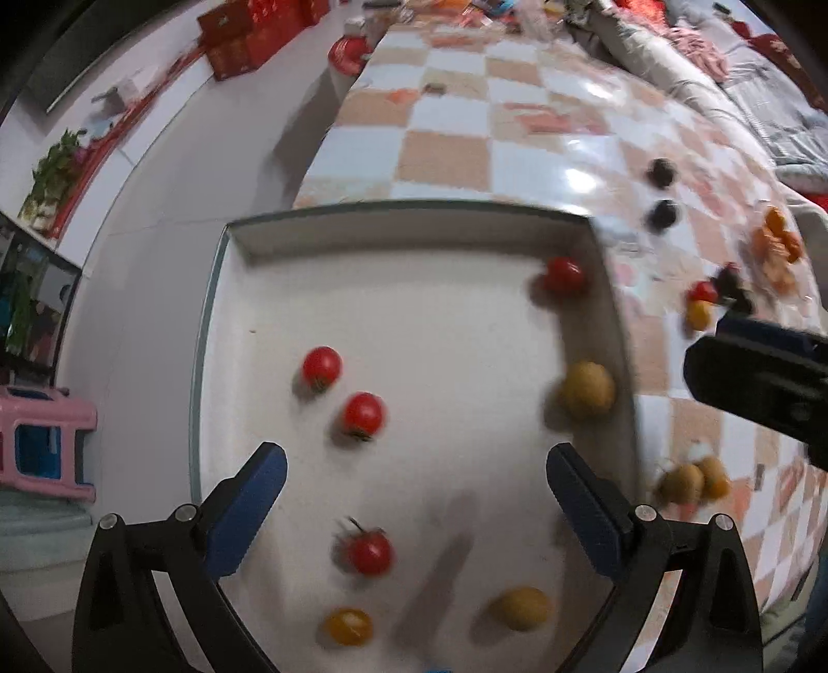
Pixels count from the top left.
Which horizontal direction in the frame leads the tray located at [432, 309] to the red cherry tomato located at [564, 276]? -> right
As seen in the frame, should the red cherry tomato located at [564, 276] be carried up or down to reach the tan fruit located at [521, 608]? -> down
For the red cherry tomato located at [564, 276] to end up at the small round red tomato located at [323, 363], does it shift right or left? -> left
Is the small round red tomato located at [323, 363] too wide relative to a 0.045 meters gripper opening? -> nope
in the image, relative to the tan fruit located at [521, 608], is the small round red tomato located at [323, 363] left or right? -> left
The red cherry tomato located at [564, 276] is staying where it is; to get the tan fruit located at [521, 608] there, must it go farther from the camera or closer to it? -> farther
